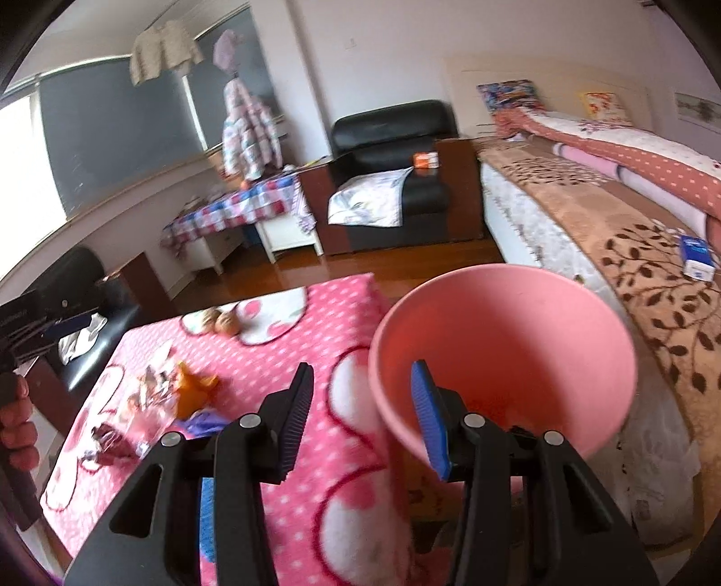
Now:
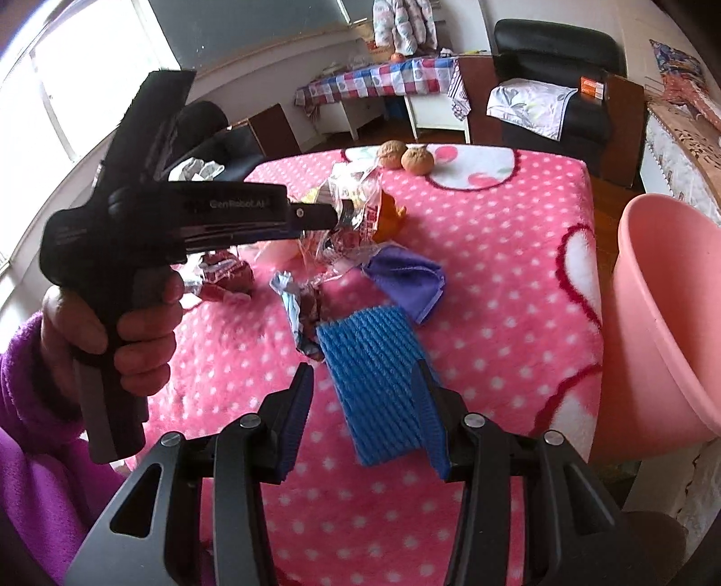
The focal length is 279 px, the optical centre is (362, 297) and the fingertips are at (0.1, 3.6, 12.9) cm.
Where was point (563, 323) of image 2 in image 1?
[327, 444]
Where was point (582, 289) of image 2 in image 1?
[342, 411]
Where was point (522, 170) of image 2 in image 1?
[311, 307]
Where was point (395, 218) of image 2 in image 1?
[205, 389]
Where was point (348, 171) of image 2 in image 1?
[169, 349]
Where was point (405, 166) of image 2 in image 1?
[220, 330]
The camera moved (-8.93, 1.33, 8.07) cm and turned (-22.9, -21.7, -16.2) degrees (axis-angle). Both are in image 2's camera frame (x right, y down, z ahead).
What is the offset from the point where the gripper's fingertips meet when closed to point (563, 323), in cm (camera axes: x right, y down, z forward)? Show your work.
Match in image 1: (327, 444)
Lens distortion: too large to triangulate
Depth by eye ≈ 13.5 cm
Right of the camera ≈ 12.2 cm
Down from the camera ≈ 1.6 cm
From the fingertips = (right, down, depth) - fingertips = (12.2, 1.6, 13.5) - (0.1, 3.6, 12.9) = (12.1, -2.0, 0.6) cm
Would the fingertips close on that exact spot? no
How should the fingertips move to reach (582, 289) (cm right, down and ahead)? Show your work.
Match in image 1: (342, 411)
Lens distortion: too large to triangulate
Depth by eye ≈ 13.9 cm
Right of the camera ≈ 14.4 cm
Down from the camera ≈ -0.5 cm
From the fingertips = (right, down, depth) - fingertips = (14.4, -0.5, 13.9) - (0.1, 3.6, 12.9) = (14.3, -4.1, 1.0) cm
Would the fingertips close on that exact spot? no
